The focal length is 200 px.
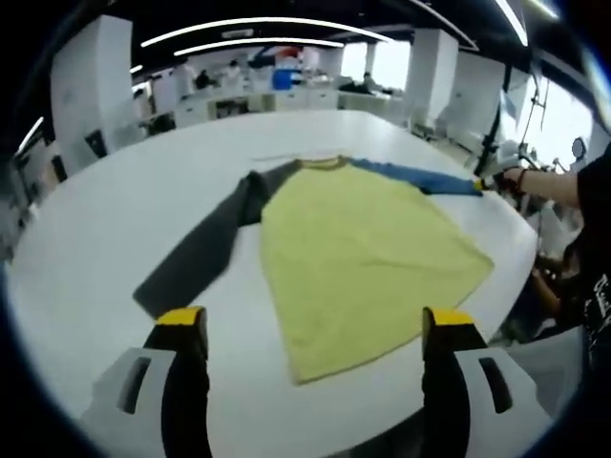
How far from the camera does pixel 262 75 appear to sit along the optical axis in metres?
1.822

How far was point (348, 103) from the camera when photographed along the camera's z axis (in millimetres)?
2749

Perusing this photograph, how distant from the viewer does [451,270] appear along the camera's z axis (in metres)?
0.257

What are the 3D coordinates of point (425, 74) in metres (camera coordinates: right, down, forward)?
(2.332, -3.079, 2.851)

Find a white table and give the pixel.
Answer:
(115, 239)

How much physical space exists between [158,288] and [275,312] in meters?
0.168

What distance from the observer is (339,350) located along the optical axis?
0.180 meters

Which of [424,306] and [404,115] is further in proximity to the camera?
[404,115]

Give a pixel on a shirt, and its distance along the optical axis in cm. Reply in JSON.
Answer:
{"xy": [368, 253], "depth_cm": 27.8}

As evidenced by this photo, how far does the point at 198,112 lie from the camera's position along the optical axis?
5.598 feet

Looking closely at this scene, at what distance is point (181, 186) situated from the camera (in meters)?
0.394

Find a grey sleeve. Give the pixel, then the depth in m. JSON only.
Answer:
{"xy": [205, 248], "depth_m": 0.266}

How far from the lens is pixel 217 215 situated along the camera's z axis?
1.030 ft

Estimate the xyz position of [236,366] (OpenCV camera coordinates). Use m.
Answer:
(-0.078, 0.146, 0.159)

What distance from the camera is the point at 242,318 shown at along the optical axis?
0.202m

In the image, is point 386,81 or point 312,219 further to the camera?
point 386,81

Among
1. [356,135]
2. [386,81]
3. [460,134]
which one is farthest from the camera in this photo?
[386,81]

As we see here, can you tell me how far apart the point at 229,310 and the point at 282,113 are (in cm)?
98.6

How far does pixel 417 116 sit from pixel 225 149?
3.649 m

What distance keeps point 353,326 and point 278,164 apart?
39.6cm
